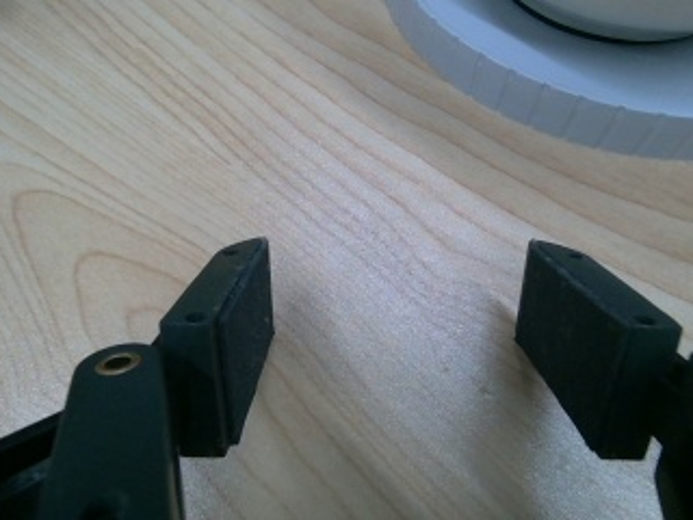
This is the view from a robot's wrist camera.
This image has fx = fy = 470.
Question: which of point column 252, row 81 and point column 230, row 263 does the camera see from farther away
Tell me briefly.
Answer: Point column 252, row 81, I'd say.

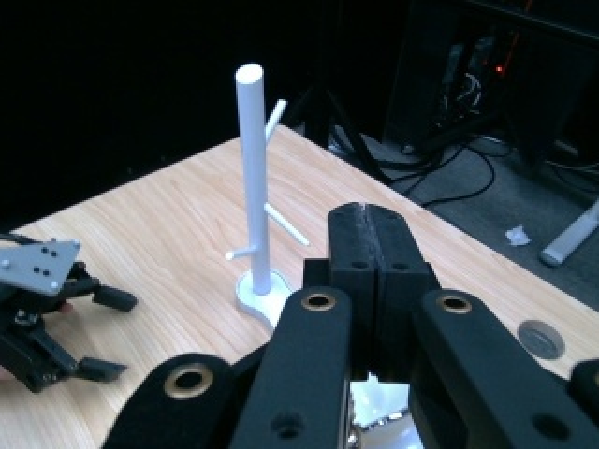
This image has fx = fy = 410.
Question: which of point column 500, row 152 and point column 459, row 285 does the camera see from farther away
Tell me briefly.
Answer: Point column 500, row 152, I'd say.

